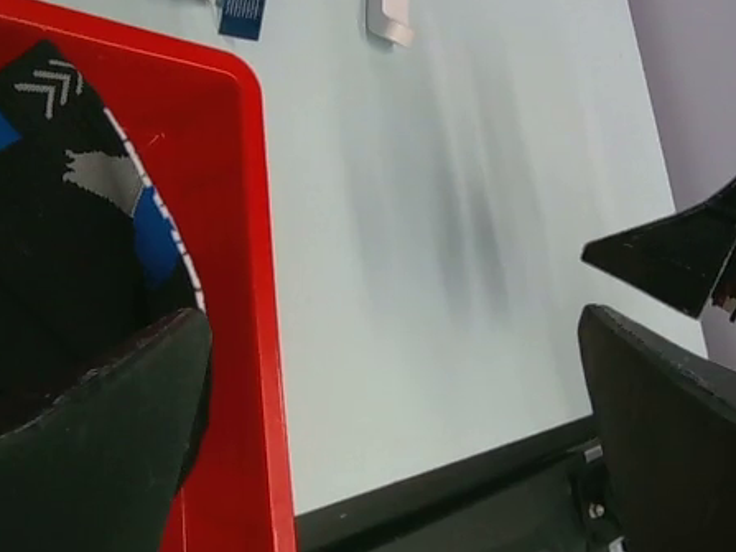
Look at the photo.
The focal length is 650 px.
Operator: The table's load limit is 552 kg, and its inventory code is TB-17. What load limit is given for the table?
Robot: The table's load limit is given as 552 kg.
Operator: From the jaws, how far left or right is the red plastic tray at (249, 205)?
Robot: Seen from the wrist camera, the red plastic tray at (249, 205) is offset from the fingertips by 2.8 inches left.
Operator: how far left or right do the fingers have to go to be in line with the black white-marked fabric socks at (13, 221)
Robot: Seen from the wrist camera, the black white-marked fabric socks at (13, 221) is offset from the fingertips by 6.3 inches left.
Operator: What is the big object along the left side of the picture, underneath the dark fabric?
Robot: It is a red plastic bin or tray.
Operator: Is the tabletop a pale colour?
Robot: Yes, the tabletop is a pale, whitish colour.
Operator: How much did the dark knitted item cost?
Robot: I can't tell its price from a photo.
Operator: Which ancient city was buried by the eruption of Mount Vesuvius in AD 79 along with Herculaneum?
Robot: Pompeii was buried along with Herculaneum.
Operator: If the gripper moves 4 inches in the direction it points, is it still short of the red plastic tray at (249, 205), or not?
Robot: yes
